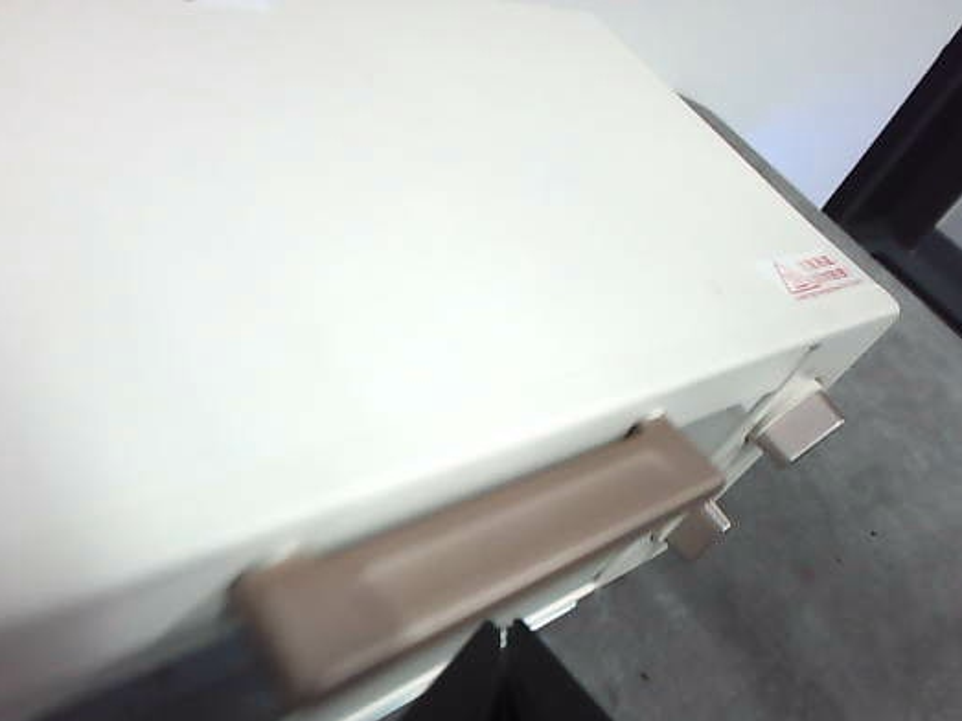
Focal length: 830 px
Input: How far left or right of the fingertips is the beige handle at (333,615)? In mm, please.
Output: 33 millimetres left
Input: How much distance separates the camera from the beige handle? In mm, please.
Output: 158 millimetres
